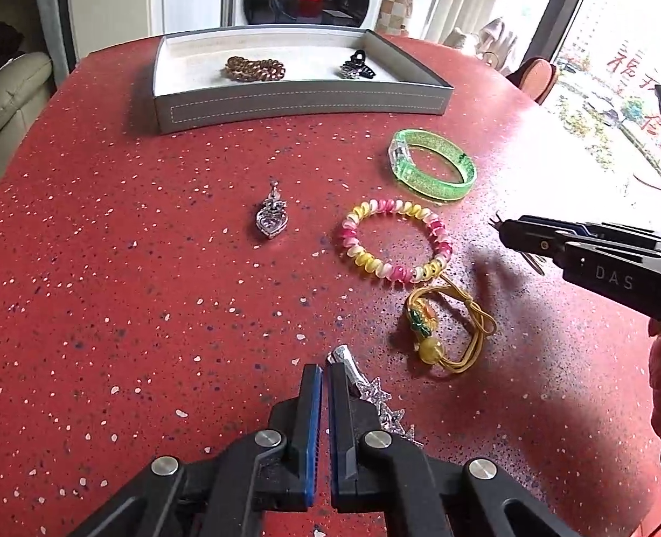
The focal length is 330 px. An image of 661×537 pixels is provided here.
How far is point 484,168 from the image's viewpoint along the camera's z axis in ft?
0.91

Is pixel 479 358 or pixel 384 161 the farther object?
pixel 384 161

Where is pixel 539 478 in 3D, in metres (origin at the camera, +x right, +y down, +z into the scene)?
(0.115, 0.112, 0.127)

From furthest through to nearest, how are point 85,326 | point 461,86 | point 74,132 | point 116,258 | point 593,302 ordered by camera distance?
1. point 461,86
2. point 74,132
3. point 593,302
4. point 116,258
5. point 85,326

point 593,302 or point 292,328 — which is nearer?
point 292,328

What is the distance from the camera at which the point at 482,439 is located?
0.456 ft

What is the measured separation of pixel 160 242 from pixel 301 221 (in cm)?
8.5

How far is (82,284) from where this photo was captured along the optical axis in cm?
15.1

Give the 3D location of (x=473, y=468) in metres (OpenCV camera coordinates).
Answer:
(0.033, 0.045, 0.061)

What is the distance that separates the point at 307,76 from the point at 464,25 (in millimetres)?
1122

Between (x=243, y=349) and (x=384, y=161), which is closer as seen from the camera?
(x=243, y=349)

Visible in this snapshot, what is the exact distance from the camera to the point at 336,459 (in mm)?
71

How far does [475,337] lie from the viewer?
0.557ft

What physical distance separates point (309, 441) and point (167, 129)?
255 mm

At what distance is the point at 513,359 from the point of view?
0.17 metres

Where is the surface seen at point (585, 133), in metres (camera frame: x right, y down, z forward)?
(3.680, -2.019, 3.480)

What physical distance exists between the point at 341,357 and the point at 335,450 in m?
0.08

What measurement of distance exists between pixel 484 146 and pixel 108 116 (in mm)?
383

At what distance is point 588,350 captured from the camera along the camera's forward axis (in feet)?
0.60

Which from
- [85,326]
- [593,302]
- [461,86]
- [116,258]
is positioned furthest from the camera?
[461,86]

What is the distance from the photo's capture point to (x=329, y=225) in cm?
20.1

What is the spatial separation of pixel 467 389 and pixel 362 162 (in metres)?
0.18

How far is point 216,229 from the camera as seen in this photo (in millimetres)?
187
